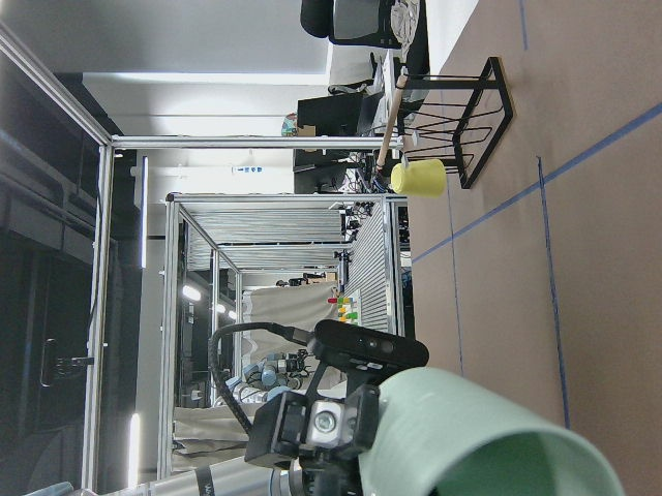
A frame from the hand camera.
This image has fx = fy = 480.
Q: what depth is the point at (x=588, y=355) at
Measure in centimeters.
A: 57.6 cm
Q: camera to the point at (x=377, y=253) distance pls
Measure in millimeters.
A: 2305 mm
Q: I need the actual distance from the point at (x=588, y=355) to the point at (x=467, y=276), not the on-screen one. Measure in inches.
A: 16.4 in
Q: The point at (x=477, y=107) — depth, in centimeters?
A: 90.4 cm
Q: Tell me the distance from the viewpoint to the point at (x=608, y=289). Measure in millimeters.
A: 535 mm
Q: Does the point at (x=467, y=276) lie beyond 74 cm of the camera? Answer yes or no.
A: Yes
